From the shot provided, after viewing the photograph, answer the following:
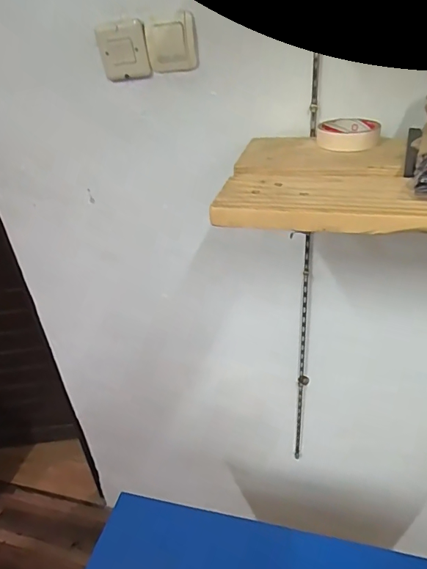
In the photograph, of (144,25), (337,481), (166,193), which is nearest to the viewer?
(144,25)

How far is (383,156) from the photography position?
1.849 ft

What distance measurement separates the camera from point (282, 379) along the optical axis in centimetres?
109.1

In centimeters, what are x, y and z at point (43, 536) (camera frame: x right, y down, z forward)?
(-62.7, 93.0, 157.8)

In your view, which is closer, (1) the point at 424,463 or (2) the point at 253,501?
(1) the point at 424,463

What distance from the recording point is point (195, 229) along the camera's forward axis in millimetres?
873

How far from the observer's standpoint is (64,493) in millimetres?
1744

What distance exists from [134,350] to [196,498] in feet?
1.954

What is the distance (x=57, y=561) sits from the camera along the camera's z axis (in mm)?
1534

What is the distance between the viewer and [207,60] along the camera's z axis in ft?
2.254

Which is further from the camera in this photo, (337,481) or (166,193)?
(337,481)

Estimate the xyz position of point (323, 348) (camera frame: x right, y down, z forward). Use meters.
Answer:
(0.262, 0.154, 1.022)

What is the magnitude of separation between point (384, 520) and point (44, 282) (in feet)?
3.676

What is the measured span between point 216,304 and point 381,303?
1.218 feet

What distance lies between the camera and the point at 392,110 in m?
0.658

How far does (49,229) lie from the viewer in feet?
3.349

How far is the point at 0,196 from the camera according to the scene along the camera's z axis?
942 mm

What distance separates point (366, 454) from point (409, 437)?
0.394 feet

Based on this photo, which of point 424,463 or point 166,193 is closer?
point 166,193

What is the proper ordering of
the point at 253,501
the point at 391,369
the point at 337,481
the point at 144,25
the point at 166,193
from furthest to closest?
the point at 253,501, the point at 337,481, the point at 391,369, the point at 166,193, the point at 144,25

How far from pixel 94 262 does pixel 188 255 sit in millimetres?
263

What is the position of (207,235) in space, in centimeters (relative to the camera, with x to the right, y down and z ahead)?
(-1.3, -10.1, 86.8)

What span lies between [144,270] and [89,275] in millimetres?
150
